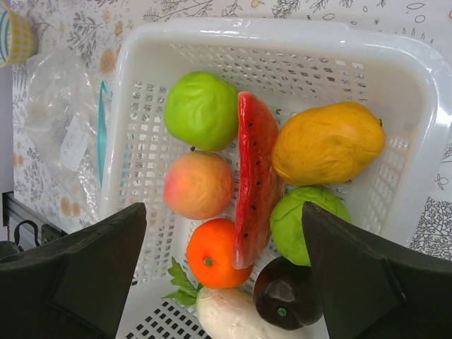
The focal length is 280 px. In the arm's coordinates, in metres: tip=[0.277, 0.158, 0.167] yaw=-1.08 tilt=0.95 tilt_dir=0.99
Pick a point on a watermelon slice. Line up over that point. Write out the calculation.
Watermelon slice: at (261, 190)
Where the gripper would land: (294, 187)
Error right in the picture ≈ -0.031 m
Error up in the picture ≈ -0.005 m
Picture right, in the arm's axes = (cos(yaw), sin(yaw)) = (cos(-1.08), sin(-1.08)) = (0.471, -0.882)
Picture up, in the arm's axes = (-sin(yaw), cos(yaw)) = (0.882, 0.471)
Move = error right · picture right + error up · picture up = -0.031 · (0.471, -0.882) + (-0.005) · (0.882, 0.471) = (-0.019, 0.025) m
Target = tip + move = (0.277, 0.158) + (-0.019, 0.025) = (0.258, 0.183) m
Length of the move = √((-0.019)² + 0.025²) = 0.031 m
Lined up already (within 0.02 m)? 0.031 ≥ 0.02, so no
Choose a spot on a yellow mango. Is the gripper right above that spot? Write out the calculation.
Yellow mango: at (327, 144)
Where the gripper would land: (294, 187)
Error right in the picture ≈ 0.030 m
Error up in the picture ≈ 0.036 m
Picture right, in the arm's axes = (cos(yaw), sin(yaw)) = (cos(-1.08), sin(-1.08)) = (0.471, -0.882)
Picture up, in the arm's axes = (-sin(yaw), cos(yaw)) = (0.882, 0.471)
Move = error right · picture right + error up · picture up = 0.030 · (0.471, -0.882) + 0.036 · (0.882, 0.471) = (0.046, -0.010) m
Target = tip + move = (0.277, 0.158) + (0.046, -0.010) = (0.323, 0.148) m
Length of the move = √(0.046² + (-0.010)²) = 0.047 m
Lined up (within 0.02 m)? 0.047 ≥ 0.02, so no
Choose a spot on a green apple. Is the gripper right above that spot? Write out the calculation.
Green apple: at (201, 114)
Where the gripper would land: (294, 187)
Error right in the picture ≈ -0.075 m
Error up in the picture ≈ 0.063 m
Picture right, in the arm's axes = (cos(yaw), sin(yaw)) = (cos(-1.08), sin(-1.08)) = (0.471, -0.882)
Picture up, in the arm's axes = (-sin(yaw), cos(yaw)) = (0.882, 0.471)
Move = error right · picture right + error up · picture up = -0.075 · (0.471, -0.882) + 0.063 · (0.882, 0.471) = (0.020, 0.096) m
Target = tip + move = (0.277, 0.158) + (0.020, 0.096) = (0.297, 0.254) m
Length of the move = √(0.020² + 0.096²) = 0.098 m
Lined up (within 0.02 m)? 0.098 ≥ 0.02, so no
